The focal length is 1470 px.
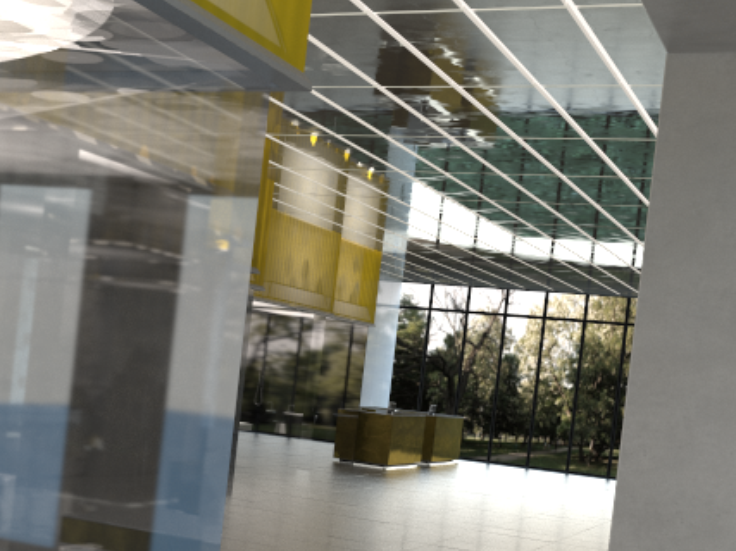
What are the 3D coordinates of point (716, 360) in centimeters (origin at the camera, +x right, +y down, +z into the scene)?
(261, 71, 1333)

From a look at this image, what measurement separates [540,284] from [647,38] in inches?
1388

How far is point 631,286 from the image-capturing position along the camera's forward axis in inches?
1896

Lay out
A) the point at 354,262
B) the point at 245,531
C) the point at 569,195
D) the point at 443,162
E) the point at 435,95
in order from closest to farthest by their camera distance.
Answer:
1. the point at 435,95
2. the point at 245,531
3. the point at 443,162
4. the point at 569,195
5. the point at 354,262

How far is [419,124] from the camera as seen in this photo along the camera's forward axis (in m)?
21.2

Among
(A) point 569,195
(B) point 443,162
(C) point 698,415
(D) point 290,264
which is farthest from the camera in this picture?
(D) point 290,264

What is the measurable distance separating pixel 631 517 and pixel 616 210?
1656 cm

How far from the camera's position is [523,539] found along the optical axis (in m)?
27.0

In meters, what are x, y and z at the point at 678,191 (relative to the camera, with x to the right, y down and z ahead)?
(2.35, -0.65, 13.52)

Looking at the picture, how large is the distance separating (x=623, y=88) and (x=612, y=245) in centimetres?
1805

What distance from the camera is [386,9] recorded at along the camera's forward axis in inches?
579

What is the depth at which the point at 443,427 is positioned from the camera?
48971 mm

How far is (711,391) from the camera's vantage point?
1332cm

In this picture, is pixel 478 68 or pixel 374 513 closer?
pixel 478 68

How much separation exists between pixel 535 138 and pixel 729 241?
860 cm

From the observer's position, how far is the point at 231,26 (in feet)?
22.0

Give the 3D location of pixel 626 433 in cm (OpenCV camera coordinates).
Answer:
(199, 132, 1345)

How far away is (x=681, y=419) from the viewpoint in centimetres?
1335

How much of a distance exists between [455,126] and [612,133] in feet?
6.12

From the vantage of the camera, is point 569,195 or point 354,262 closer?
point 569,195

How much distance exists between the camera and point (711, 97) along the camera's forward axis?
1354cm

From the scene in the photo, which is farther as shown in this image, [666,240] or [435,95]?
[435,95]

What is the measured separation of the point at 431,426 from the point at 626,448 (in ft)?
114
